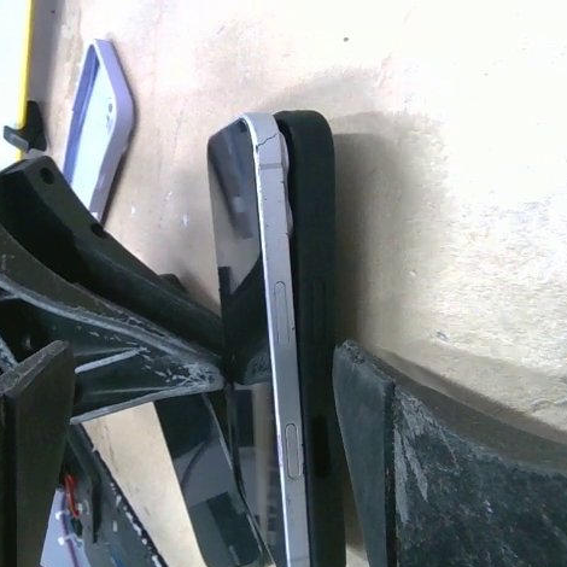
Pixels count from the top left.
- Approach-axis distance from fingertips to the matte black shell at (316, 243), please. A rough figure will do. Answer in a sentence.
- The remaining forward travel before the fingers are even with the matte black shell at (316, 243) is 1 inch.
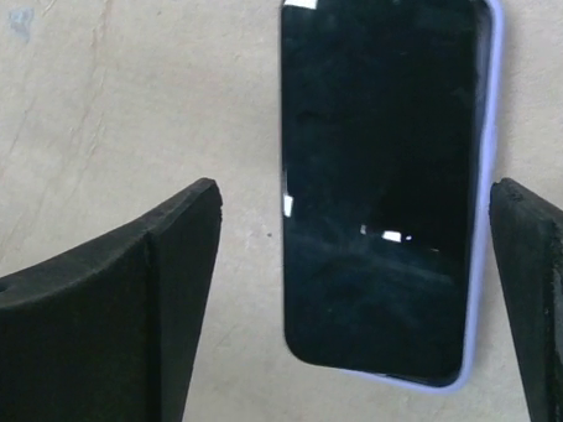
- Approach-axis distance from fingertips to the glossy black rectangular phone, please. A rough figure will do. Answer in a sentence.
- The remaining forward travel before the fingers are even with the glossy black rectangular phone is 1 inch.
